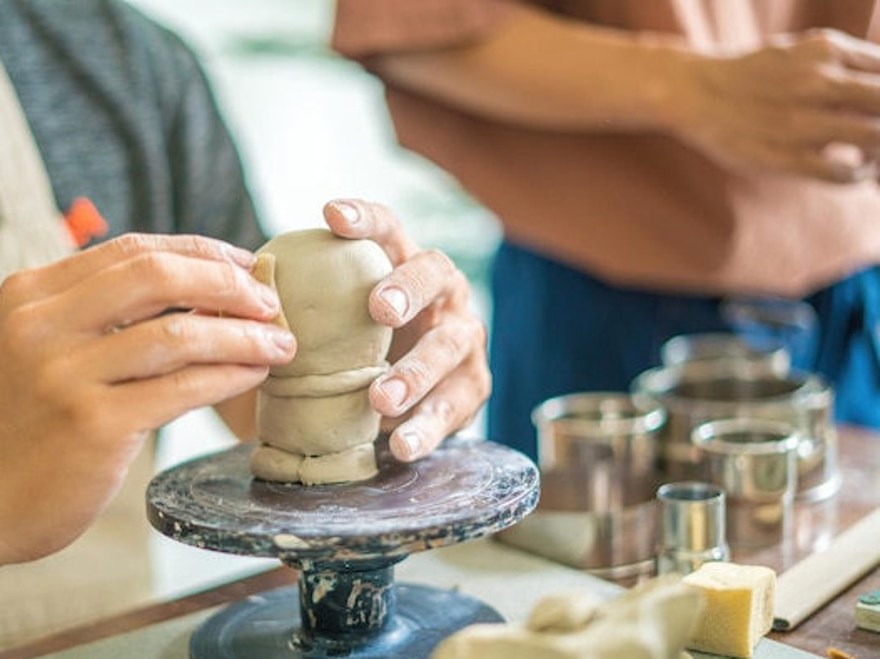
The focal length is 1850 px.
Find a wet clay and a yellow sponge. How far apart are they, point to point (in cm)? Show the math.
Wet clay: at (324, 359), depth ≈ 72.1 cm
Yellow sponge: at (732, 608), depth ≈ 70.4 cm
Difference in the image plane ≈ 18.2 cm
Depth difference = 72.1 − 70.4 = 1.7 cm
Distance = √(difference in the image plane² + depth difference²) = √(18.2² + 1.7²) = 18.3 cm
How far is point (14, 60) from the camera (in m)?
0.904
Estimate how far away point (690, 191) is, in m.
1.048
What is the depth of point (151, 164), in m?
0.937
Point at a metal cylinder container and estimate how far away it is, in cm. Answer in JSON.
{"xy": [743, 402], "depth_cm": 97.6}
